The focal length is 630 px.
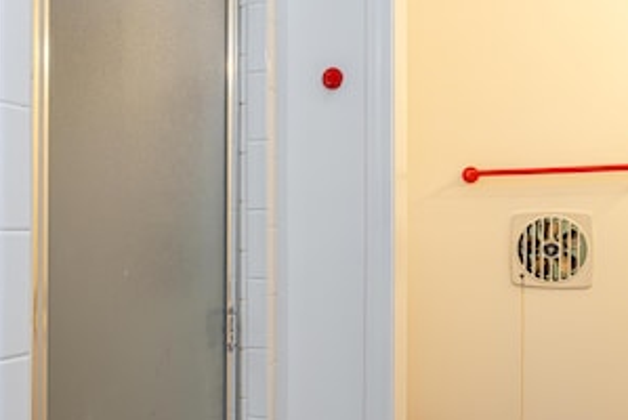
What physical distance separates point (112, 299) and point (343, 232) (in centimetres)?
50

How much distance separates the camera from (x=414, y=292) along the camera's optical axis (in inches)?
93.8

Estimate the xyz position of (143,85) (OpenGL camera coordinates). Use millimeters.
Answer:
(-287, 208, -1062)

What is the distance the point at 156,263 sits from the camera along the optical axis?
3.54ft

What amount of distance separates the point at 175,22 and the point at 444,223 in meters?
1.44

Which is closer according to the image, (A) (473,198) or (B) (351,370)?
(B) (351,370)

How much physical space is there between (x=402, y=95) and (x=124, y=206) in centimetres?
62

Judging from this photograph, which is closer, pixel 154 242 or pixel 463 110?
pixel 154 242

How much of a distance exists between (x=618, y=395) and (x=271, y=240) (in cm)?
142

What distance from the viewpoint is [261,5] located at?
132cm

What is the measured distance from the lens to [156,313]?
1078 millimetres

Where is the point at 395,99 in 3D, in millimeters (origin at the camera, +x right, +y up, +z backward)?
(161, 217, -1275)

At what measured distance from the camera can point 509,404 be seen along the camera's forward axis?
220 centimetres

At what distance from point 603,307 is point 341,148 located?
1.28 metres

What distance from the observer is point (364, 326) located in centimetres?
125

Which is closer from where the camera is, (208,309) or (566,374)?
(208,309)

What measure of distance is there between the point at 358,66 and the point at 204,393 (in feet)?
2.35

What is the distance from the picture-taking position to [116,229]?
99 centimetres

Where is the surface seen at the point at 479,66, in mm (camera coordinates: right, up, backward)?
(591, 511, -2319)

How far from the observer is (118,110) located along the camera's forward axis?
1.00m

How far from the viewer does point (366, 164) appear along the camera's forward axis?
1.27 m

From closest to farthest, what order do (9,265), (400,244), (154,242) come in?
(9,265)
(154,242)
(400,244)

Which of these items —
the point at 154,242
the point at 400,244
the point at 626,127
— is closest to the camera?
the point at 154,242
